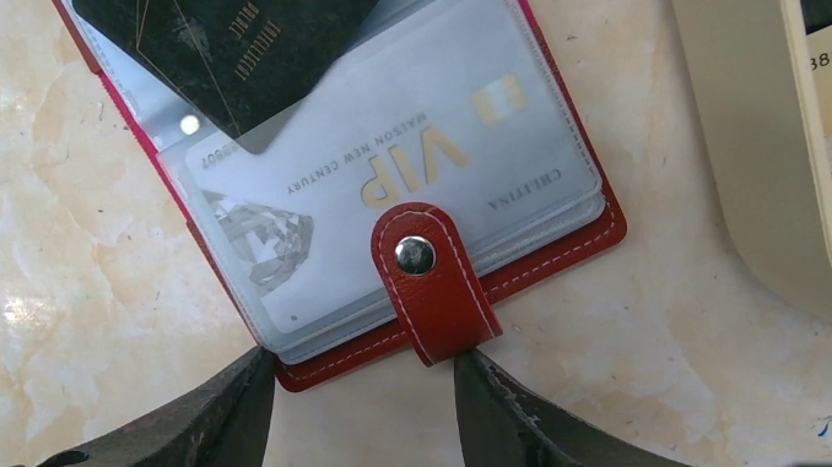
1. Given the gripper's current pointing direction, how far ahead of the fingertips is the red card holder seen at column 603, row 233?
1.6 centimeters
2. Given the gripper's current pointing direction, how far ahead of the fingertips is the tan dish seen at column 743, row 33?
1.8 centimeters
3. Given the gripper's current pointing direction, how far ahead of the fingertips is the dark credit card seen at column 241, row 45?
4.2 centimeters
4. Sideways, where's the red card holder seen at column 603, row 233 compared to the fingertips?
Right 6.1 centimeters
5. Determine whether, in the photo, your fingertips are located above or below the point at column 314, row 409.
Above
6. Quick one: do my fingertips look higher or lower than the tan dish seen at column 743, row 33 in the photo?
Lower
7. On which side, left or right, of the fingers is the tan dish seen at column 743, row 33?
Right
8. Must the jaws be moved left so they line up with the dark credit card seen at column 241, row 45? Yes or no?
Yes
